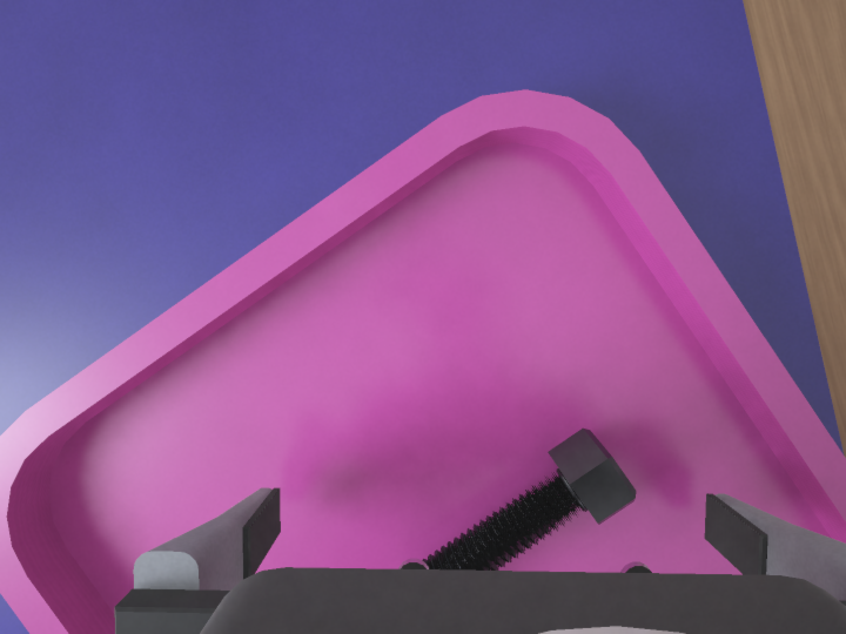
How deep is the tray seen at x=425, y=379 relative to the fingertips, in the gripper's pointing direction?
0.4 inches
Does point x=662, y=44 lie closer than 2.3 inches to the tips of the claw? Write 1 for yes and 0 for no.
0
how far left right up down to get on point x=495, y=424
0.1 inches to the right; 0.8 inches up
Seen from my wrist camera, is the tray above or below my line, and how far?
1.2 inches up
